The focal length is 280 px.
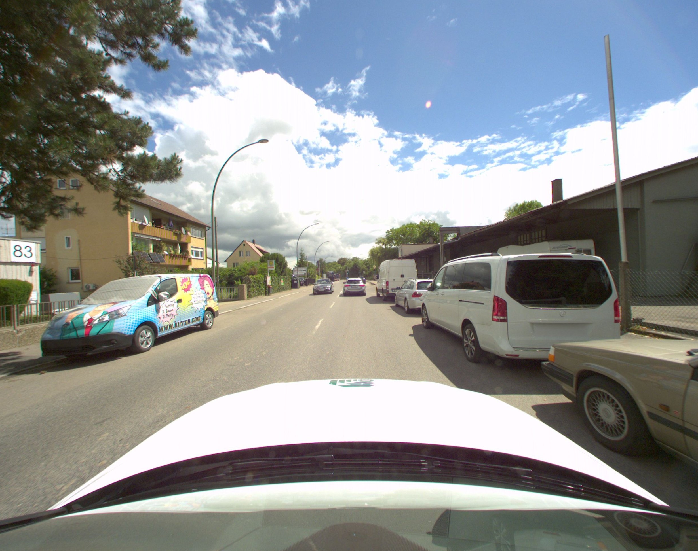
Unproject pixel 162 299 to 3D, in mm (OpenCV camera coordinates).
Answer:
(-4612, 583, 6801)

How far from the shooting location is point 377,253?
3031 inches

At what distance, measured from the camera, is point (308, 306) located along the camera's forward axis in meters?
14.4

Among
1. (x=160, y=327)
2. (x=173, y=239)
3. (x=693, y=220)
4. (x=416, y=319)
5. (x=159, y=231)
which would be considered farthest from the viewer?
(x=173, y=239)

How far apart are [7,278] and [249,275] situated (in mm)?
14057

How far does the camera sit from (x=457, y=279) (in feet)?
18.7

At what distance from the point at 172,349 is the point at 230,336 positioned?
144cm

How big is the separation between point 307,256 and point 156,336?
57.8m

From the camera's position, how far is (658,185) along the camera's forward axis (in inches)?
467

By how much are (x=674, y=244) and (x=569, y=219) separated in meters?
4.49

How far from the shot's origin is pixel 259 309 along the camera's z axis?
14.2 meters

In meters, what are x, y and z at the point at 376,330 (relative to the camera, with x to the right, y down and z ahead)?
(0.77, 1.51, 7.68)

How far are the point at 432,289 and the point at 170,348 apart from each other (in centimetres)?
666

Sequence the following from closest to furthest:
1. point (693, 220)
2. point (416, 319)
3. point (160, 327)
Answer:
point (160, 327) → point (416, 319) → point (693, 220)

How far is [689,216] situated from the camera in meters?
11.9

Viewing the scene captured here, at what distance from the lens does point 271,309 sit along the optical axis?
1410cm

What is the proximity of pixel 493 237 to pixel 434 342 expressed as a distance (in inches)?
830

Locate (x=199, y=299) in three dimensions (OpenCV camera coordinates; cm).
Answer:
(-467, 75, 857)

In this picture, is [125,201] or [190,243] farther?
[190,243]

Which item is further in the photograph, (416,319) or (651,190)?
(651,190)

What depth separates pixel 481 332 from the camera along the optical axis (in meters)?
4.47

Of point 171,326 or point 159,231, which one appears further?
point 159,231

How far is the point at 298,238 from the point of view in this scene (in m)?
42.5
